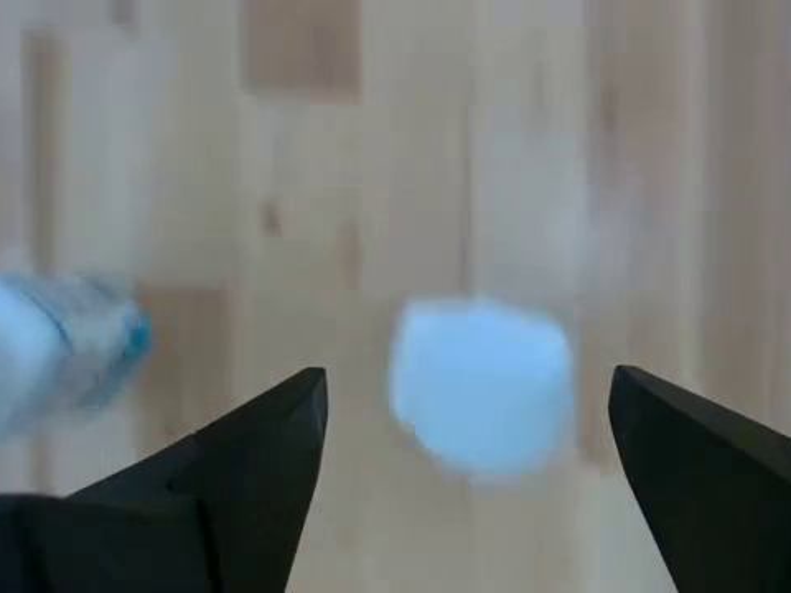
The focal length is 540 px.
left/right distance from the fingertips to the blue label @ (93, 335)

11.9 cm to the left.

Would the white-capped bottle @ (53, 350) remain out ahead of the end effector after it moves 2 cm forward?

Yes.

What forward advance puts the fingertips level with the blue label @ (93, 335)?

6.3 cm.

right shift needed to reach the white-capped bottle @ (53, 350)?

No.

